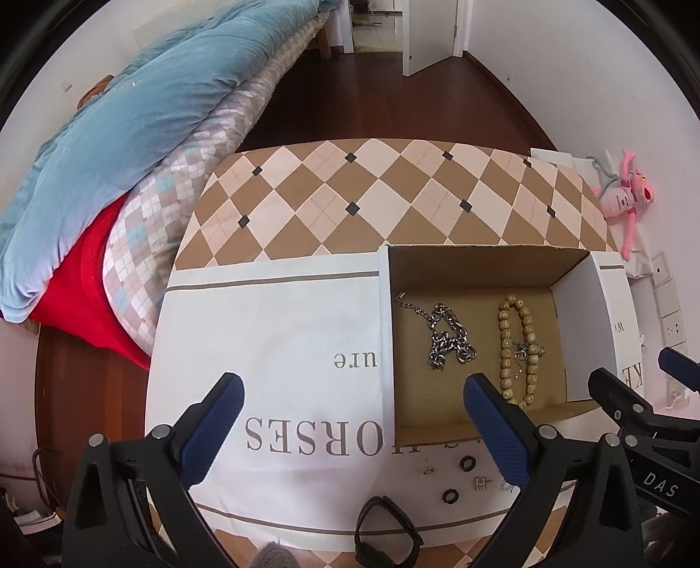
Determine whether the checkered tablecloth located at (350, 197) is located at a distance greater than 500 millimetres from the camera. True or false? False
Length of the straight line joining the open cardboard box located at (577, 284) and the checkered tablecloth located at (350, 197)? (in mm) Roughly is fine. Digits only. 244
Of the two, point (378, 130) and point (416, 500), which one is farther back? point (378, 130)
